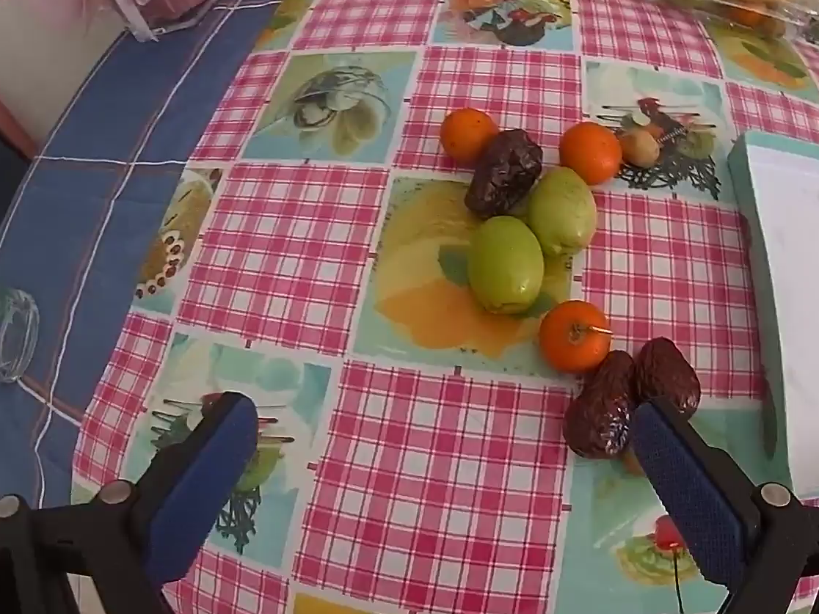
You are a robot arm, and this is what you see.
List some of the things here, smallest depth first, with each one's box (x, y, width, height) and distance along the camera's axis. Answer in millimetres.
1. dried red date: [564, 351, 73, 107], 183 mm
2. dried red date: [634, 337, 67, 82], 195 mm
3. green jujube fruit: [467, 216, 77, 99], 218 mm
4. green jujube fruit: [527, 167, 70, 89], 225 mm
5. dried red date: [465, 129, 77, 90], 245 mm

